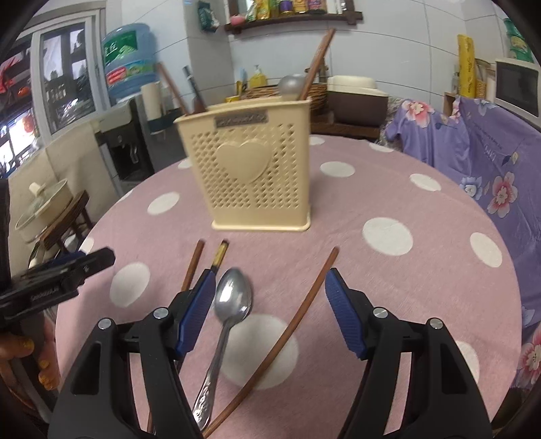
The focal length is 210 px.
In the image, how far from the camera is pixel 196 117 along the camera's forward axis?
18.0cm

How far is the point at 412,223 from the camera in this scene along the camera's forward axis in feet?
0.80

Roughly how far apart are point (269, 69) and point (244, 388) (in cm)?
132.2

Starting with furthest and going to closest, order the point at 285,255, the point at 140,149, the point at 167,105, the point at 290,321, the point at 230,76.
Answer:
the point at 230,76, the point at 167,105, the point at 140,149, the point at 285,255, the point at 290,321

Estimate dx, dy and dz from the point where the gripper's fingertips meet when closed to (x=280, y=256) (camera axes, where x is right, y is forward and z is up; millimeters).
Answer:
(11, 102, -6)

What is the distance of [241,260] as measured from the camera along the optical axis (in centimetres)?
23.4

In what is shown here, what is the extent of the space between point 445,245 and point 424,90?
1.13 meters

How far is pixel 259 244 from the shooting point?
0.25 meters

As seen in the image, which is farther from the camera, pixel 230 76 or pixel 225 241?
pixel 230 76

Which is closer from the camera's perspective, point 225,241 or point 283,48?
point 225,241

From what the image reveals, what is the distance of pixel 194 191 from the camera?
0.38 meters

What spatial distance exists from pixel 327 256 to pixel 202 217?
7.63 inches

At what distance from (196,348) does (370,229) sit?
24.0cm

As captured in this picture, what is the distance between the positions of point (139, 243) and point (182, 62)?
0.93 meters

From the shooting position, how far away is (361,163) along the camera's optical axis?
40.1 centimetres

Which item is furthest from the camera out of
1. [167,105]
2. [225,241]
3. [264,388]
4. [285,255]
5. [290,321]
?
[167,105]

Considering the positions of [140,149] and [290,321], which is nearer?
[290,321]

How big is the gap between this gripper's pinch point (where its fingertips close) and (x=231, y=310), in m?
0.07

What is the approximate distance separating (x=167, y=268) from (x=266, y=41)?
4.133 ft

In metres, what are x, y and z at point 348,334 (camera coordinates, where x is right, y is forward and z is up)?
(0.034, 0.075, -0.050)

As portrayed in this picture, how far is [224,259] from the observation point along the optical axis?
0.778ft

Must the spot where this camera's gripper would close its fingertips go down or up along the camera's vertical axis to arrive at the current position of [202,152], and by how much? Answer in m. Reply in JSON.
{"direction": "up", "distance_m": 0.108}

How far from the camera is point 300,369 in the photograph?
5.19 inches

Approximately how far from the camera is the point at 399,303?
0.16 meters

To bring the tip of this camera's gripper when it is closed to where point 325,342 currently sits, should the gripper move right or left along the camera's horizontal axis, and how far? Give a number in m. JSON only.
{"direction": "right", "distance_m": 0.045}

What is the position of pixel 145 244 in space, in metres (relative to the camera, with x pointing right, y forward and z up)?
(-0.188, 0.271, -0.040)

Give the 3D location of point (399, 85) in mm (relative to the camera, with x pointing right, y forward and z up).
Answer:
(712, 808, 734)
